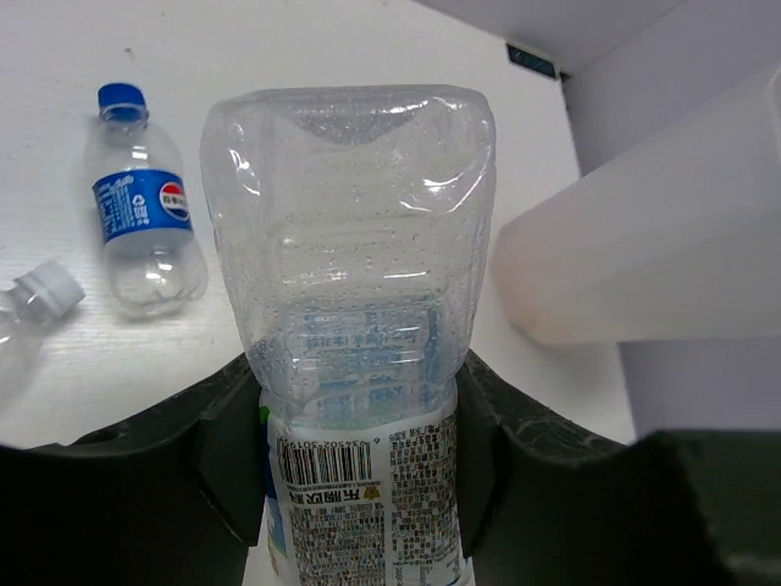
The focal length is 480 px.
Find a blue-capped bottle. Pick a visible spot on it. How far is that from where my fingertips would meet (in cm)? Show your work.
Where the fingertips would meet: pixel (364, 351), depth ≈ 14.9 cm
Blue-capped bottle: pixel (155, 265), depth ≈ 32.5 cm
Ahead = object depth - fingertip depth = 32.5 - 14.9 = 17.6 cm
Right of the fingertips ≈ -14.9 cm
Down from the fingertips ≈ -3.9 cm
Distance = sqrt(ahead^2 + right^2 + down^2) = sqrt(17.6^2 + (-14.9)^2 + (-3.9)^2) = 23.4 cm
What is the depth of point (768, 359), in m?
0.56
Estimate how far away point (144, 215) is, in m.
0.31
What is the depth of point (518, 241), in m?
0.53
